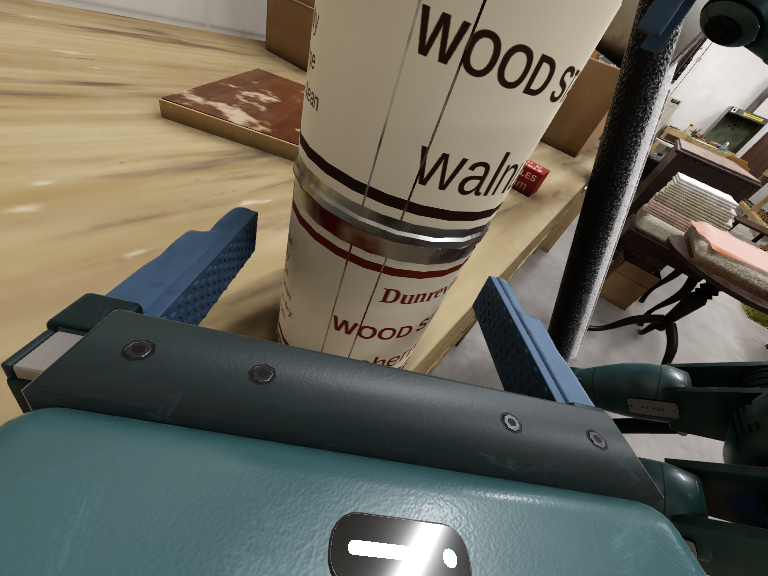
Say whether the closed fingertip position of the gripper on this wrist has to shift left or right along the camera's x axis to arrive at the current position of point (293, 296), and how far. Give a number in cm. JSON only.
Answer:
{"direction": "left", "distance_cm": 3.8}

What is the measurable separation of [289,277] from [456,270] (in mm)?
77

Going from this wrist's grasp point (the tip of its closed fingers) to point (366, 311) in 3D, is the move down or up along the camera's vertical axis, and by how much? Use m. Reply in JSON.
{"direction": "down", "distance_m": 0.022}

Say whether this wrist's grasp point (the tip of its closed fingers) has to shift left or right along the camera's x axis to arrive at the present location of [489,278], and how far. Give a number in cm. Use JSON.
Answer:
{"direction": "right", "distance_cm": 5.6}

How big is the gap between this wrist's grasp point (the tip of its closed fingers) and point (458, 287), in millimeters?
148

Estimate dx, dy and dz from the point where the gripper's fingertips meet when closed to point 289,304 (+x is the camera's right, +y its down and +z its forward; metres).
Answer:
(-0.042, 0.020, 0.003)

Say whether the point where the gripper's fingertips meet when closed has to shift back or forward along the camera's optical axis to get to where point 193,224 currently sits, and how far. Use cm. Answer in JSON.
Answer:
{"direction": "forward", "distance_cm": 8.7}

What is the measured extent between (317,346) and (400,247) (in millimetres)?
73

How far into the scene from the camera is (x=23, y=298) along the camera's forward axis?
163 mm

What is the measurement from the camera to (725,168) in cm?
215.7

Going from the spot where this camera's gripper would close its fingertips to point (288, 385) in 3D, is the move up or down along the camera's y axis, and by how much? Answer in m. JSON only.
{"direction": "down", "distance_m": 0.030}

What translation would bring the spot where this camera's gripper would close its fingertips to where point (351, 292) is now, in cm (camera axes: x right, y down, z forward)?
(-0.9, 1.4, -2.6)

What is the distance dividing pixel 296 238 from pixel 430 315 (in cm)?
7.1

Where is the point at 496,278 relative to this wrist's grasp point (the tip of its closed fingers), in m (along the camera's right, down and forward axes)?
(0.059, 0.007, 0.002)

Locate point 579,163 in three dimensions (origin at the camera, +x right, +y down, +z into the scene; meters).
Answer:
(0.534, -0.340, 0.863)

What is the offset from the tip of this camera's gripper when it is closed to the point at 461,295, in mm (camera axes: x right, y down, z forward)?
(72, 19, 122)

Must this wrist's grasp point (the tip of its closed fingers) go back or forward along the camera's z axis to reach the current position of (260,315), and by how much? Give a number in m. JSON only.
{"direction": "forward", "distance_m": 0.046}

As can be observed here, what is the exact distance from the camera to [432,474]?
0.052 metres

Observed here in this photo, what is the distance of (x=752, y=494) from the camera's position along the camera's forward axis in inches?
16.72

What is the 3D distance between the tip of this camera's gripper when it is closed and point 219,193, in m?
0.201
